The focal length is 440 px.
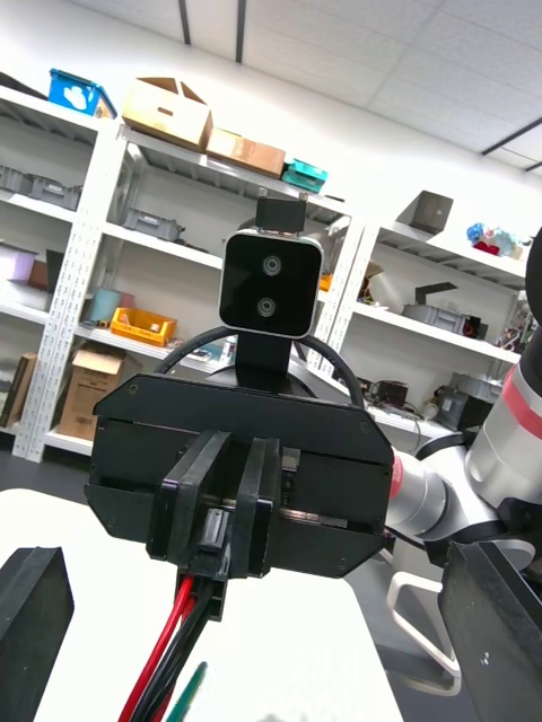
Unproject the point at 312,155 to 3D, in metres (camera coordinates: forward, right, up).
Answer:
(2.837, 0.289, 1.317)

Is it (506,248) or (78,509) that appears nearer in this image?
(78,509)

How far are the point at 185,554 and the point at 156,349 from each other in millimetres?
2387

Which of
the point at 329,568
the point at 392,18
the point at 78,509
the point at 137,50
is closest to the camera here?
the point at 329,568

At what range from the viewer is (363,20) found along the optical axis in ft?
7.140

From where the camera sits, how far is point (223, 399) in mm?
171

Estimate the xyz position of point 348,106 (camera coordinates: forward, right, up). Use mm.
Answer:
(2853, 527, 1645)

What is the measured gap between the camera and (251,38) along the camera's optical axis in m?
2.495

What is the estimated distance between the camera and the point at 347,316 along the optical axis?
2.493 metres

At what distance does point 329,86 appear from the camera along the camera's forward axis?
2748mm

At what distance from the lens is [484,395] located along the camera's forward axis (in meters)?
2.669

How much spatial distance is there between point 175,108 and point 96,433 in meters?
2.430

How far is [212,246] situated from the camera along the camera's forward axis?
283.1 centimetres

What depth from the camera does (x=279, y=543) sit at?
16.6cm

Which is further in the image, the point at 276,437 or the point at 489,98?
the point at 489,98

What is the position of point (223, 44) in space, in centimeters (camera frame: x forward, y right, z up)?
(259.8, -26.2, 187.1)

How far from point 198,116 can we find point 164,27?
86.4 cm

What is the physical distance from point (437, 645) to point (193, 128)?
2.347 m

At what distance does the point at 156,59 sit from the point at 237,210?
40.13 inches

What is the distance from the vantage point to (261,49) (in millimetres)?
2560

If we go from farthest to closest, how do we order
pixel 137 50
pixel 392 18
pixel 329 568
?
pixel 137 50
pixel 392 18
pixel 329 568

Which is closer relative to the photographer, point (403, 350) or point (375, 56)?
point (375, 56)

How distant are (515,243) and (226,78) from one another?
6.730 feet
